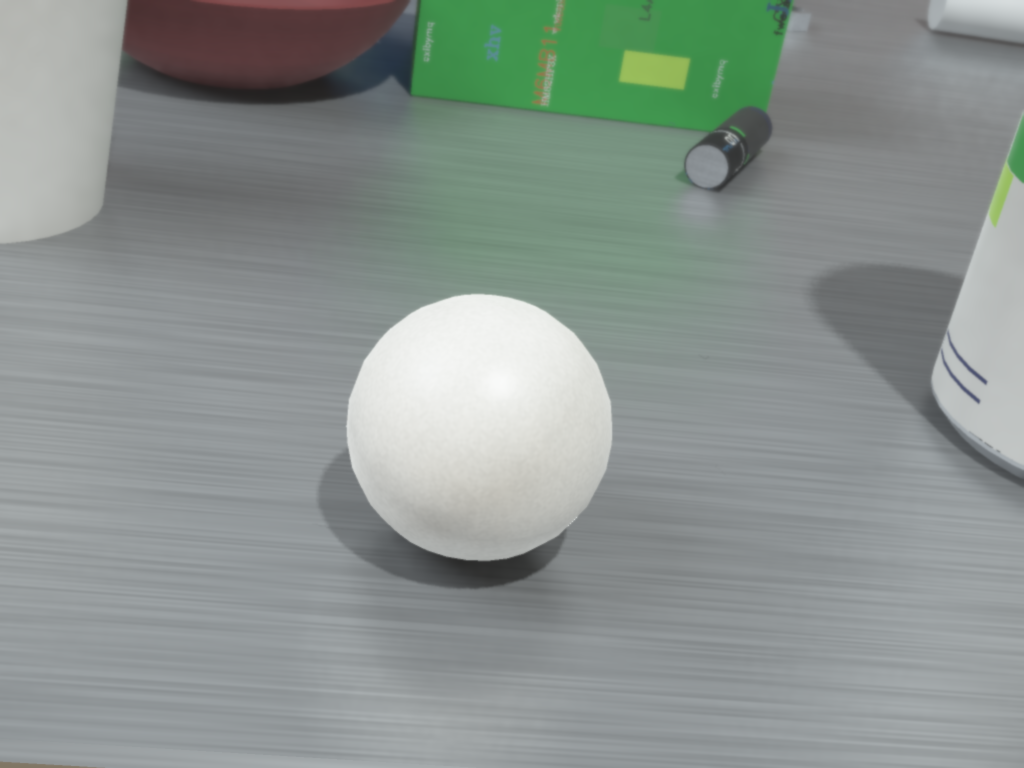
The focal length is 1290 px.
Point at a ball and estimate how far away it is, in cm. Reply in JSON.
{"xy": [479, 427], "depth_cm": 18.8}
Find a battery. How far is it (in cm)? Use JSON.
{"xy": [727, 148], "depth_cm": 38.3}
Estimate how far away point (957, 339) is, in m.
0.273
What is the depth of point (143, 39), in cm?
37.9
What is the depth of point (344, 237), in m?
0.320
